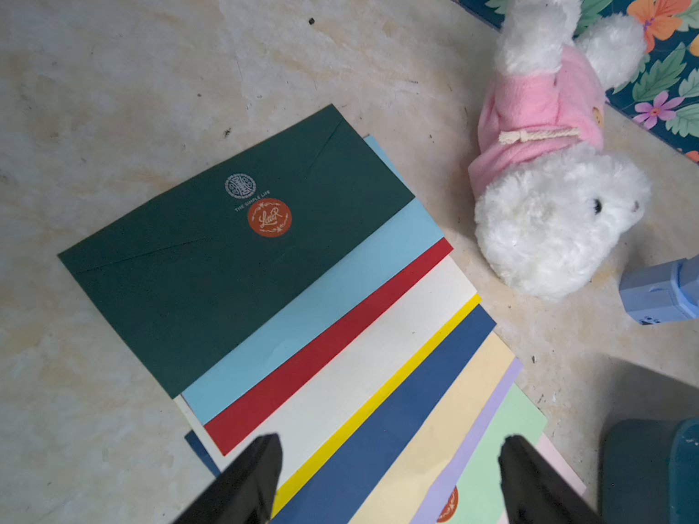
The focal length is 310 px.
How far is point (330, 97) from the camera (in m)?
0.283
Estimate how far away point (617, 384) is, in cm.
32.6
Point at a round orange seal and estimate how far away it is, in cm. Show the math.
Pixel: (270, 217)
Edge pixels: (270, 198), (270, 237)
Size in the image = 237 − 198 = 39 px
True size ≈ 3.0 cm
Distance = focal length × true size ÷ size in the image = 310 × 3.0 ÷ 39 = 23.8 cm
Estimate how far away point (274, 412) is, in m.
0.208
